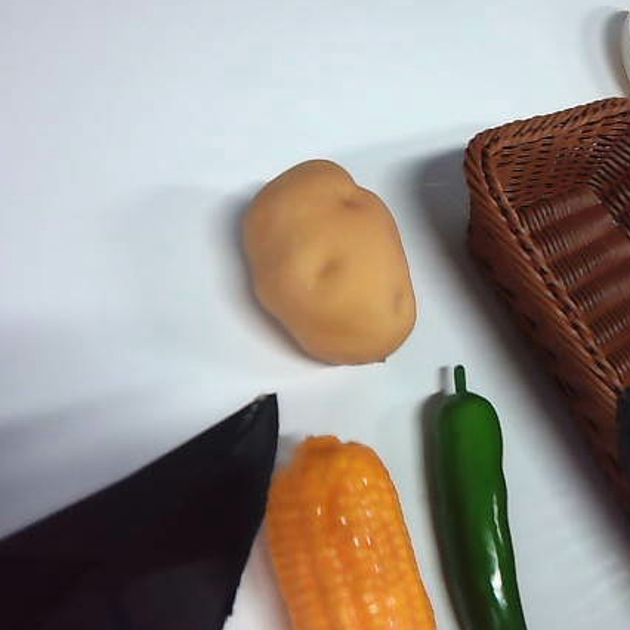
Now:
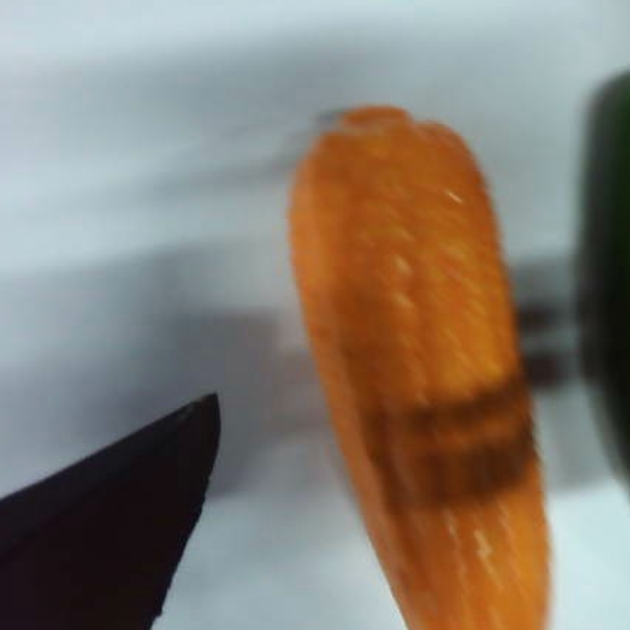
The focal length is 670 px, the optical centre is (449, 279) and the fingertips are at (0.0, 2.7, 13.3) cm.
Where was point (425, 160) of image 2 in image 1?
[365, 466]
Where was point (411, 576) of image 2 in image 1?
out of view
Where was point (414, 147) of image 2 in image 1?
[360, 460]
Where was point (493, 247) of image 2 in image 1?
[401, 513]
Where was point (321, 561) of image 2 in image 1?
out of view
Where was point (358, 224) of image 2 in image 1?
[336, 510]
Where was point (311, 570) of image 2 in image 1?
out of view
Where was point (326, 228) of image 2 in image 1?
[316, 515]
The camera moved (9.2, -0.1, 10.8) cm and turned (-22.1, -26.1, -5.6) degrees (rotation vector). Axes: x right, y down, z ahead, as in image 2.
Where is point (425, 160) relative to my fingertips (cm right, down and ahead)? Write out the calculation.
Match in image 1: (365, 466)
Lens distortion: small
With the camera's turn undone = (365, 466) rotated by (22.1, 26.1, 5.6) degrees = (675, 207)
Disparity in x = 675 - 425 = 250 px
Pixels from centre = 675 - 449 = 226 px
Depth = (focal length * move right - pixels from centre * move ahead) / disparity = (670 * 9.2 - 226 * 10.8) / 250 = (6164 - 2440.8) / 250 = 3723.2 / 250 = 14.9 cm
Right of the camera = (x - centre x) * depth / focal length = (425 - 449) * 14.9 / 670 = -0.5 cm
Down from the camera = (y - centre y) * depth / focal length = (160 - 279) * 14.9 / 670 = -2.6 cm
From the fingertips = (right, down, depth) - fingertips = (-0.5, -2.6, 14.9) - (0.0, 2.7, 13.3) = (-0.5, -5.3, 1.6) cm
Between the fingers? no
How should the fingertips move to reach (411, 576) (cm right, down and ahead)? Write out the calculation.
Match in image 1: out of view, so can't triangulate
Depth by eye ≈ 14.4 cm
Right of the camera = (x - centre x) * depth / focal length = (411 - 449) * 14.4 / 670 = -0.8 cm
Down from the camera = (y - centre y) * depth / focal length = (576 - 279) * 14.4 / 670 = 6.4 cm
From the fingertips = (right, down, depth) - fingertips = (-0.8, 6.4, 14.4) - (0.0, 2.7, 13.3) = (-0.8, 3.7, 1.1) cm
Between the fingers? no
